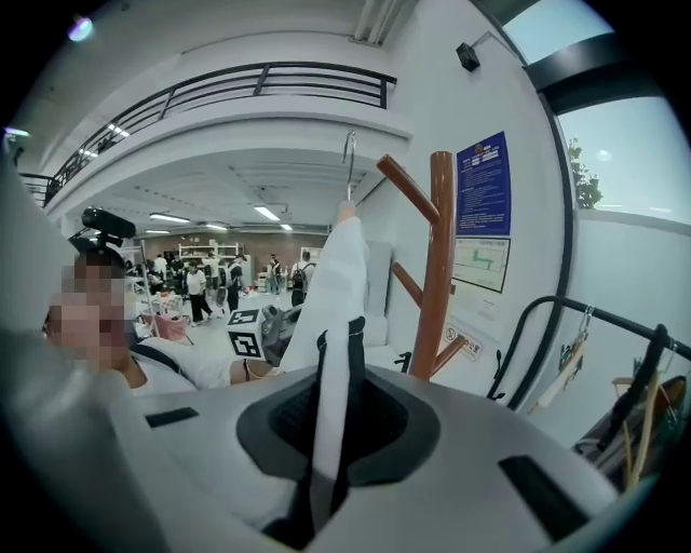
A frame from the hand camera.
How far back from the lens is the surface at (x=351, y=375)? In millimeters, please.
About 91 millimetres.
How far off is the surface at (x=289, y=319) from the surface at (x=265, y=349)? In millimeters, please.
About 71 millimetres.
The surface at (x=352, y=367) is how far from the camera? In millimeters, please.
About 94 millimetres.
